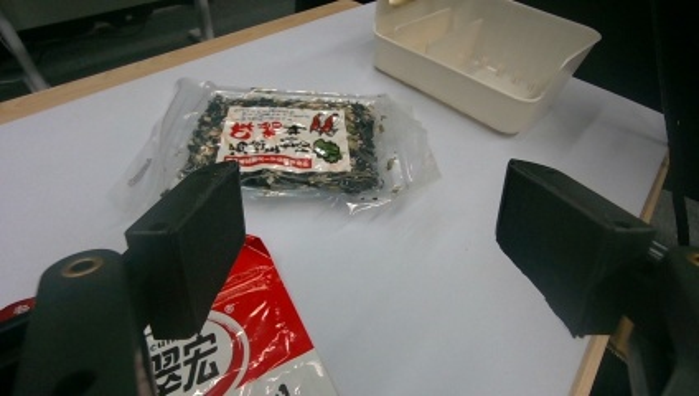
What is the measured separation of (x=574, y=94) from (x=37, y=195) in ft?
2.024

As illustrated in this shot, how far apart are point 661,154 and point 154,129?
22.17 inches

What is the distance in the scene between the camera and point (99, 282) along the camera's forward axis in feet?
0.205

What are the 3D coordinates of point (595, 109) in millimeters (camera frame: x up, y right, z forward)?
(118, 326, 469)

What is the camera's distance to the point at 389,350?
0.232 metres

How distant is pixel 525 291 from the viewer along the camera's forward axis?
0.273 meters

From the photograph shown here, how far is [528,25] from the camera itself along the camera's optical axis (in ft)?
1.443

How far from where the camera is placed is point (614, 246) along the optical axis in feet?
0.229

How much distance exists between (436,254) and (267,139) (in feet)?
0.607

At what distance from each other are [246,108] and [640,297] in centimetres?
36.2

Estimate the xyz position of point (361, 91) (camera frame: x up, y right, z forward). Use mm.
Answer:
(132, 15, 442)

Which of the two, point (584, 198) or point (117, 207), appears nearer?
point (584, 198)

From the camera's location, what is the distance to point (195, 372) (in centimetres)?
21.0

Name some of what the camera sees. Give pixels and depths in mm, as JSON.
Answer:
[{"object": "red bag", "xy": [239, 347], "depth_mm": 222}, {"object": "cream tray", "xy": [485, 56], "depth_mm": 493}]

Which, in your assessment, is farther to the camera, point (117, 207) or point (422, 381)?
point (117, 207)

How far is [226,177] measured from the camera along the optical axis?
92 mm

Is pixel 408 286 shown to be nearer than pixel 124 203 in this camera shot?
Yes

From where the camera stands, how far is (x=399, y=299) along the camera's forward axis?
0.845ft
